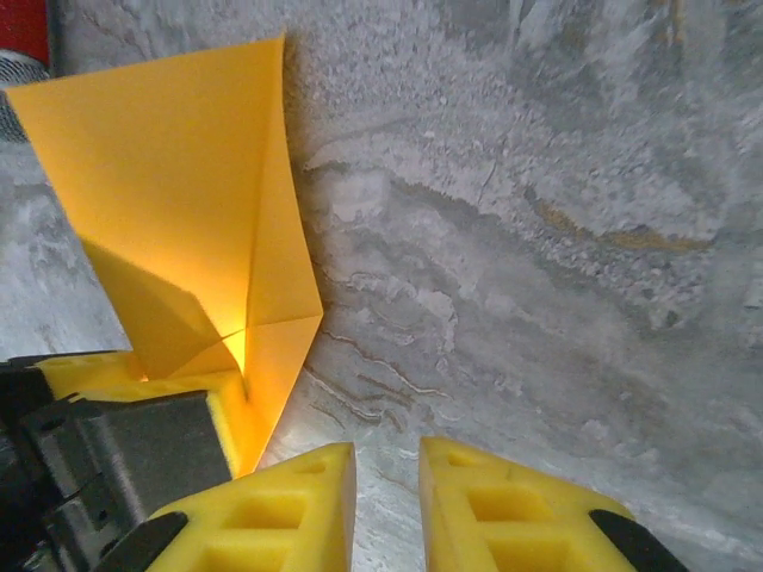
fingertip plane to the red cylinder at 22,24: 9 inches
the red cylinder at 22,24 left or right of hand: left
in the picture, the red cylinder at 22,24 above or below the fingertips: above
